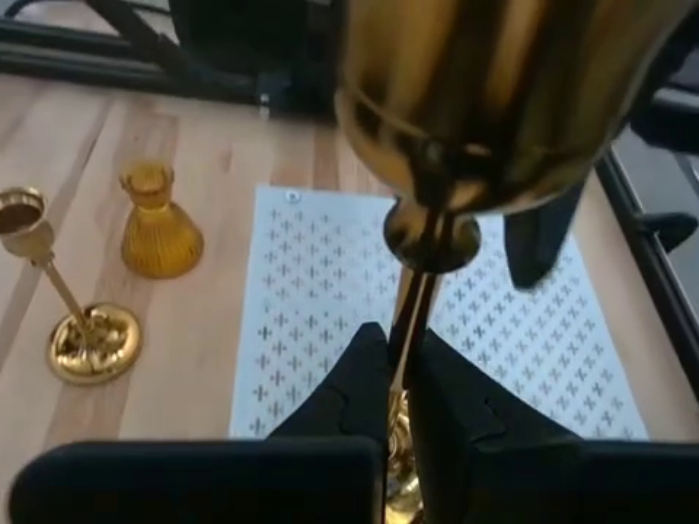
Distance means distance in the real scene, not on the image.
Going straight from the spot at pixel 153,306 to the spot at pixel 227,178 covers 158 mm.
Going straight from the spot at pixel 564,358 to the spot at pixel 405,352 covers 212 mm.
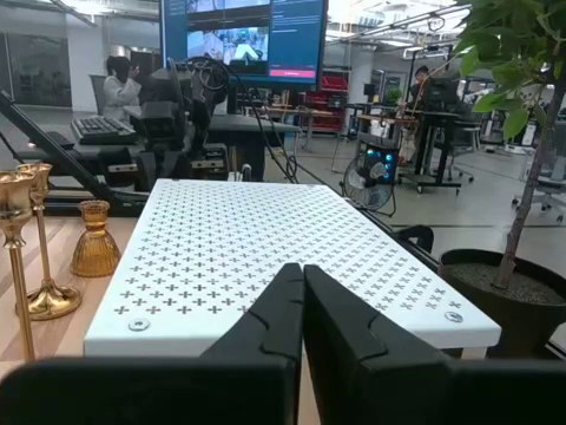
Going straight from the spot at pixel 258,261 to the spot at pixel 552,240 covers 4394 mm.
Going straight from the spot at pixel 234,137 to the spot at pixel 216,241 covers 863 mm.
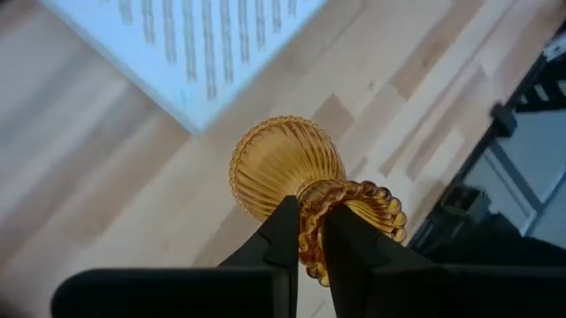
Going straight from the spot at pixel 472,261 to the spot at pixel 132,114 covers 507 mm.
Going straight from the spot at pixel 28,206 to the spot at pixel 194,137 covers 168 mm.
